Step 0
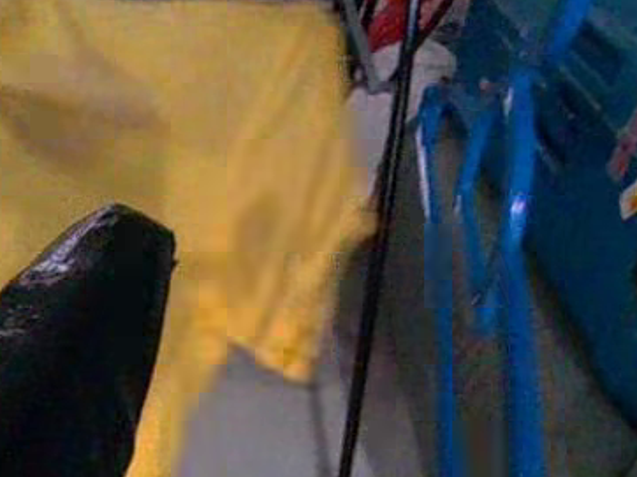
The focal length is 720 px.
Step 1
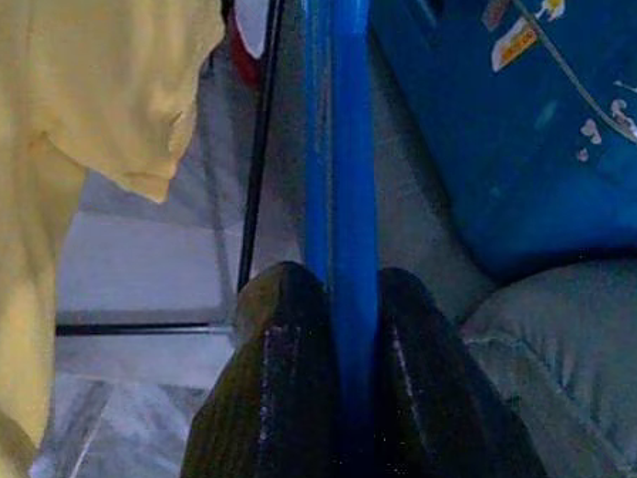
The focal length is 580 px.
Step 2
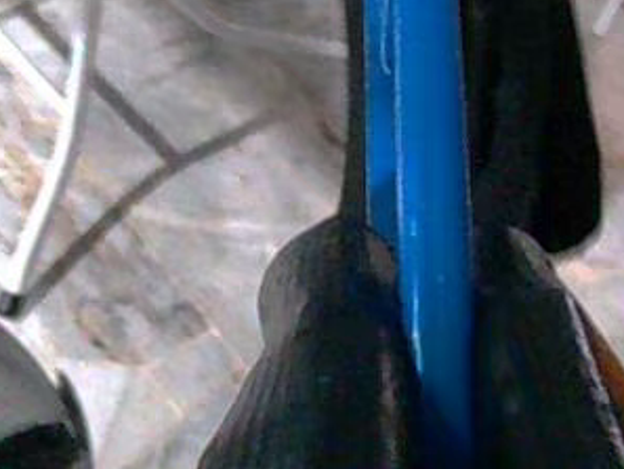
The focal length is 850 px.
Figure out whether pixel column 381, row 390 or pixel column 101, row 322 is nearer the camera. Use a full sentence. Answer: Looking at pixel column 101, row 322 and pixel column 381, row 390, the camera sits closer to pixel column 381, row 390.
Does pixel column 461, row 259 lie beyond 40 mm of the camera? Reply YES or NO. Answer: YES
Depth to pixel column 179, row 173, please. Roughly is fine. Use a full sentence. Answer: The distance from the camera to pixel column 179, row 173 is 1094 mm.
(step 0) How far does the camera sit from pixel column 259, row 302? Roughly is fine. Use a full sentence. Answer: Pixel column 259, row 302 sits 356 mm from the camera.
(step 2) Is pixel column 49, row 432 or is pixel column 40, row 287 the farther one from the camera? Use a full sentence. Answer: Of pixel column 49, row 432 and pixel column 40, row 287, the camera is farther from pixel column 40, row 287.
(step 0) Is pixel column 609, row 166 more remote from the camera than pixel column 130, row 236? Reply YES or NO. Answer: YES
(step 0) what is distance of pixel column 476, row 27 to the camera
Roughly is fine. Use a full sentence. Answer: Measured from the camera, pixel column 476, row 27 is 825 mm away.
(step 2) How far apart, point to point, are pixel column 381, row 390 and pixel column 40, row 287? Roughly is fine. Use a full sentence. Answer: distance from pixel column 381, row 390 to pixel column 40, row 287 is roughly 1017 mm
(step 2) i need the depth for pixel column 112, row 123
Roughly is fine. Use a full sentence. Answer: Seen from the camera, pixel column 112, row 123 lies at a depth of 1151 mm.
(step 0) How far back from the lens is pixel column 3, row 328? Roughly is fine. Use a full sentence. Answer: The distance between the lens and pixel column 3, row 328 is 70 mm.
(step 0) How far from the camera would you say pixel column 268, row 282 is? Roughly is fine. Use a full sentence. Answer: The depth of pixel column 268, row 282 is 353 mm.
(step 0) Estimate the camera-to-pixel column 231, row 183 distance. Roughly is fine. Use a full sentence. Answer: Pixel column 231, row 183 is at a depth of 302 mm.
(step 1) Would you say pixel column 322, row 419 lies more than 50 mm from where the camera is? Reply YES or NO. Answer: YES
